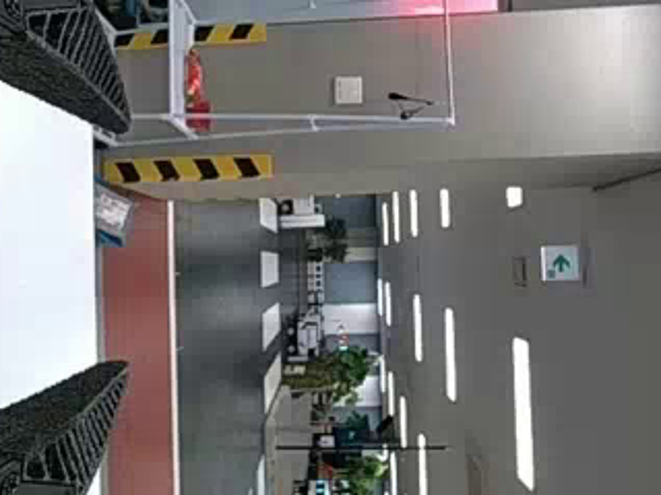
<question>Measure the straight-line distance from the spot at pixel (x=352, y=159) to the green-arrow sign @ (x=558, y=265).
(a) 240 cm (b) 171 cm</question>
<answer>b</answer>
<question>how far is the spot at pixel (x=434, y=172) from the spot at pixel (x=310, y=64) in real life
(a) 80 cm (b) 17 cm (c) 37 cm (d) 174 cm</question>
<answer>a</answer>
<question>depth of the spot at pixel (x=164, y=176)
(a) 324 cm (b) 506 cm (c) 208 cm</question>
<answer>c</answer>
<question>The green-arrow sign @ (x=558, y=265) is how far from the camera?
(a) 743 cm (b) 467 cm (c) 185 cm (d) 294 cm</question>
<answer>d</answer>
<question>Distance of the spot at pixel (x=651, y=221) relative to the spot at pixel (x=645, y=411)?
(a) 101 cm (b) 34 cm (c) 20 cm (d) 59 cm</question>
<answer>a</answer>
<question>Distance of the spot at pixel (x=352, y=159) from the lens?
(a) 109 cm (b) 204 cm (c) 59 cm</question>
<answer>b</answer>
